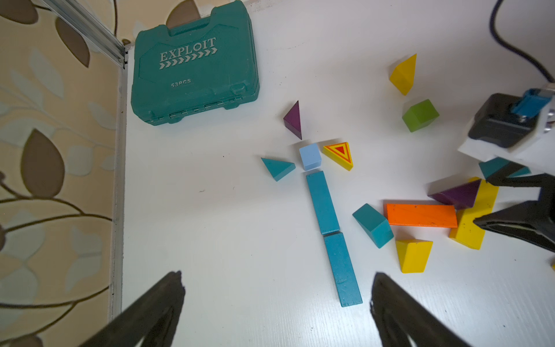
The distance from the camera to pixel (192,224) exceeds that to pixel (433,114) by 5.8 cm.
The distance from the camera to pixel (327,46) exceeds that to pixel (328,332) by 10.8 cm.
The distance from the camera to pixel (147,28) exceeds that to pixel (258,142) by 12.5 cm.
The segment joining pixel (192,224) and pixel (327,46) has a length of 41.0 cm.
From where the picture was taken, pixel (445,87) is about 32.4 cm away.
